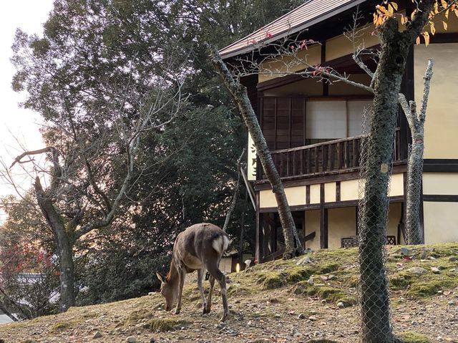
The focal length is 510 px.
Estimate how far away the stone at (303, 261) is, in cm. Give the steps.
Edges: (296, 264), (312, 261)
True span ≈ 29.8 cm
Span in pixels = √((312 - 296)² + (264 - 261)²) = 16 px
Distance = focal length · true span / span in pixels = 510 · 29.8 / 16 = 949.9 cm
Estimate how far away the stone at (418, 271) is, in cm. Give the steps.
Edges: (408, 269), (425, 272)
True span ≈ 27.4 cm
Span in pixels = √((425 - 408)² + (272 - 269)²) = 17 px
Distance = focal length · true span / span in pixels = 510 · 27.4 / 17 = 822.0 cm
